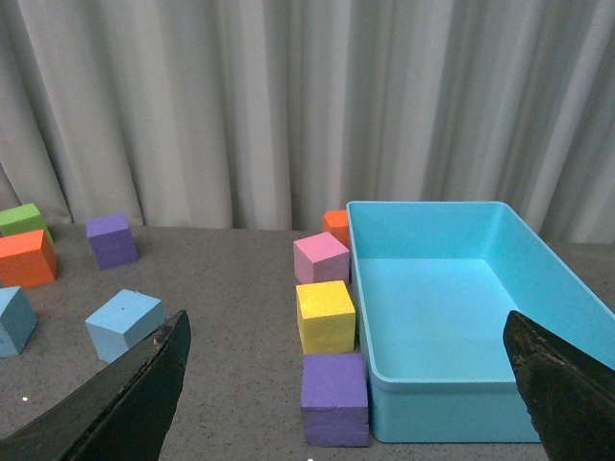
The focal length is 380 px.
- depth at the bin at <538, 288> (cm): 47.4
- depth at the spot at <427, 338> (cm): 47.2
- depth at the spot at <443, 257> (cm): 62.7
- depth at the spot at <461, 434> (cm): 34.5
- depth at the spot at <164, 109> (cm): 61.6
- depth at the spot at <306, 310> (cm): 42.9
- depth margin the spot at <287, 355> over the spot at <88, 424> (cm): 39.0
